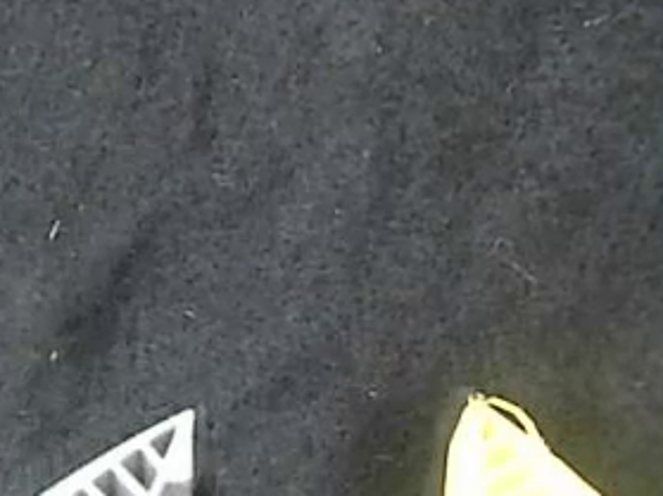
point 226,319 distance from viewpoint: 5.9 inches
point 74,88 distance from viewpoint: 6.4 inches
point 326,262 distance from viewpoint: 5.9 inches
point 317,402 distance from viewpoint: 5.7 inches
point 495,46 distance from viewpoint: 6.0 inches
